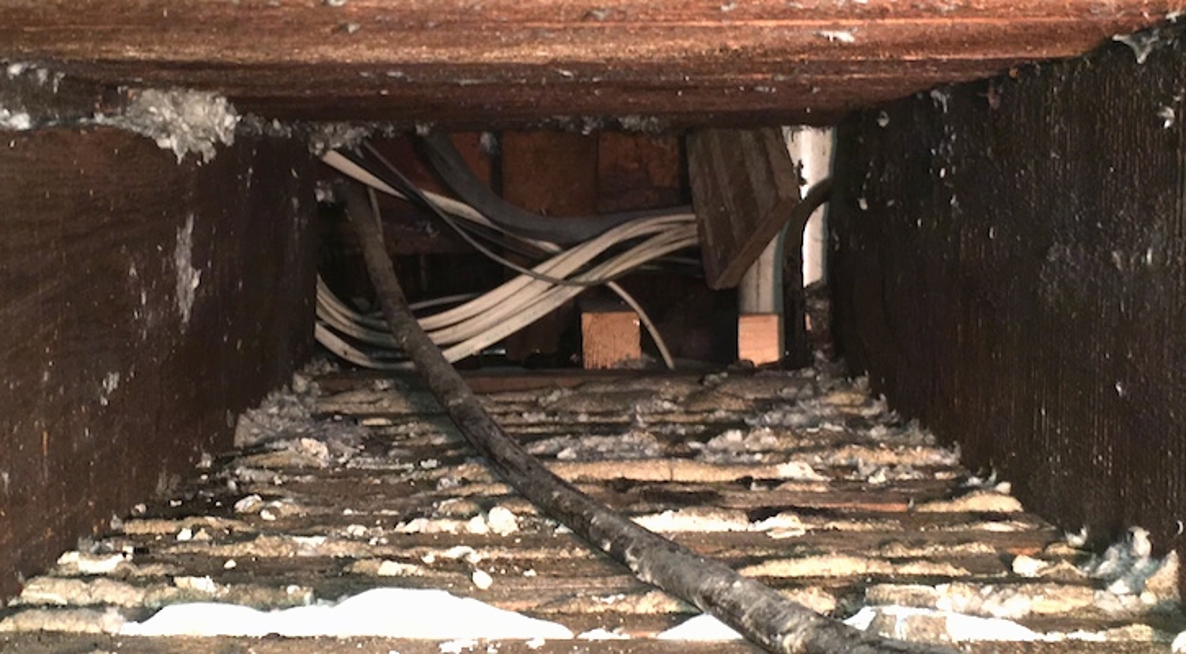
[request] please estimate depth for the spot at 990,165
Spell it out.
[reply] ninety-one centimetres
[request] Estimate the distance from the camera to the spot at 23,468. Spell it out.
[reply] eighty centimetres
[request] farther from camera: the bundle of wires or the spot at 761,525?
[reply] the bundle of wires
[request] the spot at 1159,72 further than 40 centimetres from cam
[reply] yes
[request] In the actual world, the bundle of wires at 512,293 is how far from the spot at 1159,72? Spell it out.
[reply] fifty-five centimetres
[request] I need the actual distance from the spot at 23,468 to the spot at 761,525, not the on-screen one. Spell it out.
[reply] thirty-six centimetres
